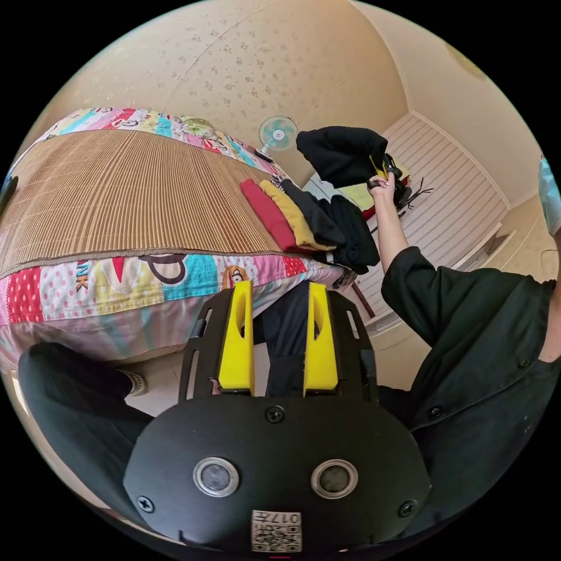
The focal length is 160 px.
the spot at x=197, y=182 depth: 459 mm
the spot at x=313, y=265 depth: 611 mm
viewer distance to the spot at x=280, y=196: 518 mm
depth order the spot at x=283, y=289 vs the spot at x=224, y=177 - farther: the spot at x=224, y=177
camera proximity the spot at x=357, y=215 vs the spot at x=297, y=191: the spot at x=297, y=191
